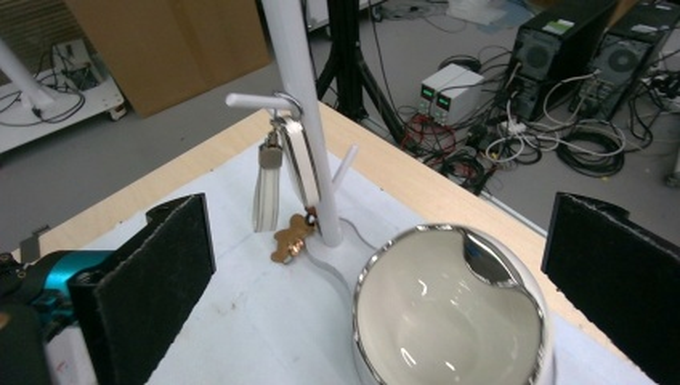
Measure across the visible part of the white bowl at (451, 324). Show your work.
True span ≈ 12.1 cm
Edge pixels: (355, 304), (544, 304)
Apparent span = 544 - 355 = 189 px
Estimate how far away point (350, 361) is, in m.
0.301
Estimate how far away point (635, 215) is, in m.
1.100
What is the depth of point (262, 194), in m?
0.266
